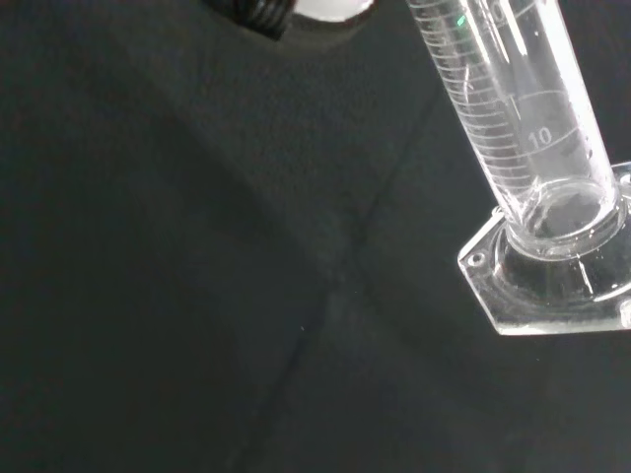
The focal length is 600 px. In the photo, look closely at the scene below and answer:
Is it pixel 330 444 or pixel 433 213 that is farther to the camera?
pixel 433 213

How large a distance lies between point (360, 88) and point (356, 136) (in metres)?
0.029

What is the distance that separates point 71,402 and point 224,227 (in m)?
0.097

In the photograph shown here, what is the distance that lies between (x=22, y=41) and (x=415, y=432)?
0.287 m

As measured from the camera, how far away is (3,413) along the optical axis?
214 millimetres

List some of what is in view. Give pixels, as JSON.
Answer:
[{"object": "clear glass graduated cylinder", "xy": [532, 127]}]

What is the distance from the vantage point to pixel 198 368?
0.266 m

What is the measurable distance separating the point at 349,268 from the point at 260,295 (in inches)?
2.46

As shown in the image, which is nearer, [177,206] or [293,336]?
[177,206]

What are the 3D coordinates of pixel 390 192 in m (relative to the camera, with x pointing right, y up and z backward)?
(0.043, 0.027, -0.360)

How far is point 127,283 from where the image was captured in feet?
0.810

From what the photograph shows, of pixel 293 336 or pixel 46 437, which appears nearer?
pixel 46 437

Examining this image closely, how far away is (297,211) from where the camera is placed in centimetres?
31.0

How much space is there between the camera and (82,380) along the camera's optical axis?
0.233 m

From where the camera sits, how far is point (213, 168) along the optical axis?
27.7cm

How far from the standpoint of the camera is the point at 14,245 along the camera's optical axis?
21.9 cm

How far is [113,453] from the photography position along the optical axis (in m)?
0.239

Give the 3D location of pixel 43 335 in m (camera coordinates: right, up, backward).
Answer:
(-0.101, -0.036, -0.224)
